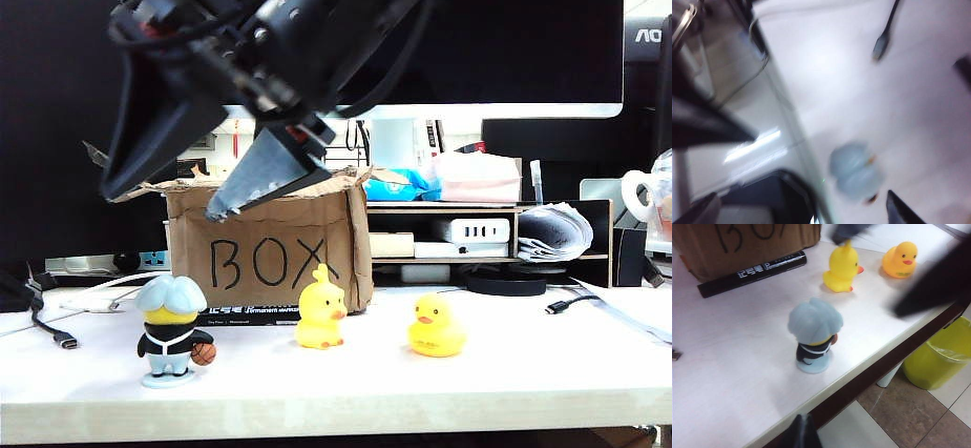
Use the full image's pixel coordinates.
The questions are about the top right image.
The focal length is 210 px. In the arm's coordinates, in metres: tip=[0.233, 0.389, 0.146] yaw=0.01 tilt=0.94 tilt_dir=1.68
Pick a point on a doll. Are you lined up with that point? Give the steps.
Doll: at (856, 172)
Spot straight below the gripper: (832, 196)
Error right in the picture: about 0.024 m
Error up in the picture: about 0.015 m
Picture right, in the arm's axes = (cos(yaw), sin(yaw)) = (cos(0.01), sin(0.01)) = (1.000, 0.010)
Picture up, in the arm's axes = (-sin(yaw), cos(yaw)) = (-0.010, 1.000)
Move = error right * picture right + error up * picture up = 0.024 * (1.000, 0.010) + 0.015 * (-0.010, 1.000) = (0.024, 0.015) m
New position = tip + move = (0.233, 0.389) + (0.024, 0.015) = (0.257, 0.404) m
Distance to move = sqrt(0.024^2 + 0.015^2) = 0.028 m
Lined up (within 0.02 m)? 0.028 >= 0.02, so no
